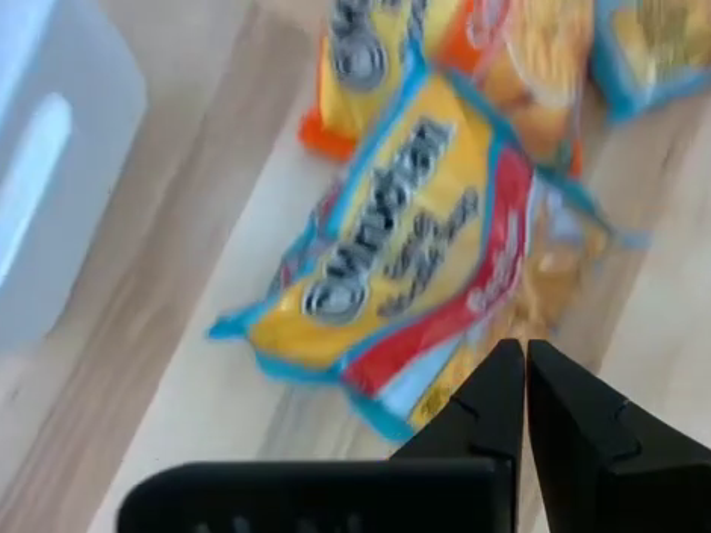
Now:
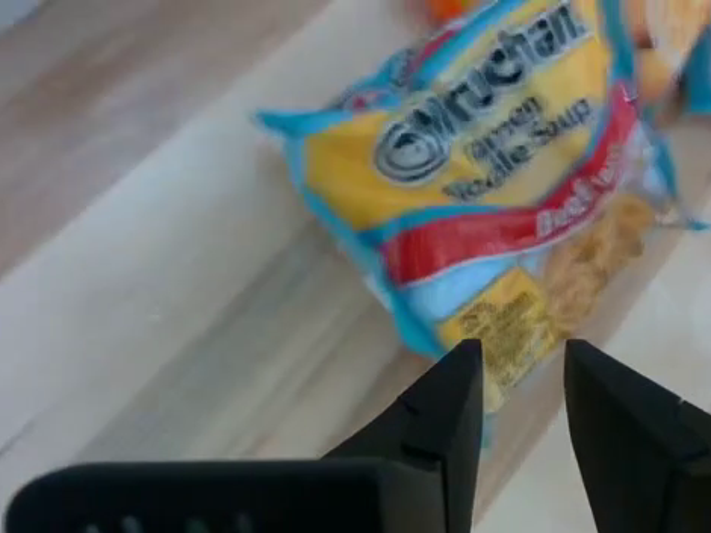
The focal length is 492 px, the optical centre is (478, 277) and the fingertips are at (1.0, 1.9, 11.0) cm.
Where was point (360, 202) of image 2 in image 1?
[316, 351]
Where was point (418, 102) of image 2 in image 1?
[327, 258]
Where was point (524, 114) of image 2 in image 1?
[422, 223]
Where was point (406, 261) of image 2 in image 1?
[367, 379]
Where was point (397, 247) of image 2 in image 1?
[355, 372]
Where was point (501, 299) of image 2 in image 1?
[453, 380]
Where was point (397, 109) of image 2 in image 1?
[311, 273]
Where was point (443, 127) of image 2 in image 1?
[359, 266]
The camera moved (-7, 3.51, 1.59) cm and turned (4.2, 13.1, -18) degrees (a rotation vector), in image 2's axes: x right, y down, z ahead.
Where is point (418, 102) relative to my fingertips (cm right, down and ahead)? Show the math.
Same point in image 1: (327, 258)
Lens distortion: small
Without the rotation = (327, 258) rotated by (-4.2, -13.1, 18) degrees = (204, 225)
Disparity in x = 204 − 418 = -214 px
Pixels from centre = 204 − 478 = -274 px
Depth = (focal length × move right − pixels from centre × move ahead) ÷ disparity = (492 × (-7) − (-274) × 1.59) ÷ (-214) = (-3444 − (-435.66)) ÷ (-214) = -3008.34 ÷ (-214) = 14.1 cm
Right of the camera = (x − centre x) × depth ÷ focal length = (418 − 478) × 14.1 ÷ 492 = -1.7 cm
Down from the camera = (y − centre y) × depth ÷ focal length = (102 − 277) × 14.1 ÷ 492 = -5.0 cm
Offset = (right, down, depth) − fingertips = (-1.7, -5.0, 14.1) − (1.0, 1.9, 11.0) = (-2.7, -6.9, 3.1) cm
Between the fingers? no
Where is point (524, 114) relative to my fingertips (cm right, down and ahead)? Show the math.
Same point in image 1: (422, 223)
Lens distortion: small
Without the rotation = (422, 223) rotated by (-4.2, -13.1, 18) degrees = (321, 224)
Disparity in x = 321 − 524 = -203 px
Pixels from centre = 321 − 478 = -157 px
Depth = (focal length × move right − pixels from centre × move ahead) ÷ disparity = (492 × (-7) − (-157) × 1.59) ÷ (-203) = (-3444 − (-249.63)) ÷ (-203) = -3194.37 ÷ (-203) = 15.7 cm
Right of the camera = (x − centre x) × depth ÷ focal length = (524 − 478) × 15.7 ÷ 492 = 1.5 cm
Down from the camera = (y − centre y) × depth ÷ focal length = (114 − 277) × 15.7 ÷ 492 = -5.2 cm
Offset = (right, down, depth) − fingertips = (1.5, -5.2, 15.7) − (1.0, 1.9, 11.0) = (0.5, -7.1, 4.7) cm
Between the fingers? no
